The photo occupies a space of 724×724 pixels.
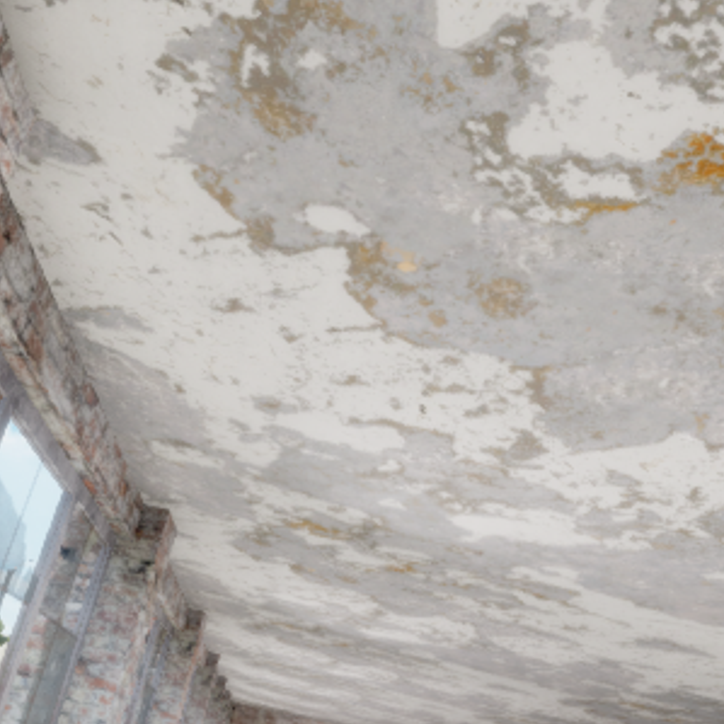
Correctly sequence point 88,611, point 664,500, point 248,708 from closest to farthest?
point 664,500, point 88,611, point 248,708

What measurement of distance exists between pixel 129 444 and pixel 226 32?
10.4ft

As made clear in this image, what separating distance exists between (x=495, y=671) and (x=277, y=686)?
30.5 ft

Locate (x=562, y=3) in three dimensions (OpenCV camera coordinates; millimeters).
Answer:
(415, -733, 1756)

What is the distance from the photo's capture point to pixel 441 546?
5202 mm

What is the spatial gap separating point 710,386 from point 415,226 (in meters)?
1.30

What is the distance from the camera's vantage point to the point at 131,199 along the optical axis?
8.48ft

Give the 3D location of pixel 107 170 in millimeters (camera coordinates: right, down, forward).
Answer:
(-801, -579, 2482)

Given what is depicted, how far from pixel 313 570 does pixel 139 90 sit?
504 cm

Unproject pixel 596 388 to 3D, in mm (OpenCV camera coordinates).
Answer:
(903, 125, 3057)

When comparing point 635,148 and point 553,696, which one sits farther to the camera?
point 553,696

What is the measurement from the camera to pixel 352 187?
7.70 feet

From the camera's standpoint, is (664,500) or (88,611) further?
(88,611)

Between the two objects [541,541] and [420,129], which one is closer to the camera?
[420,129]

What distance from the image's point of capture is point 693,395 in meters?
2.97

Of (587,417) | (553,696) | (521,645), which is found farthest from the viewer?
(553,696)

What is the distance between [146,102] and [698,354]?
6.40 feet

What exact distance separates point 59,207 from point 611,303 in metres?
1.87

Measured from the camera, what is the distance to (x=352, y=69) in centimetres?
199

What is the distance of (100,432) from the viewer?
425 cm

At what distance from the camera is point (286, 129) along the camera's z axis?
2.20 metres

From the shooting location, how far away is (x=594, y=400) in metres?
3.14

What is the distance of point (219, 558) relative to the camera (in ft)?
22.4
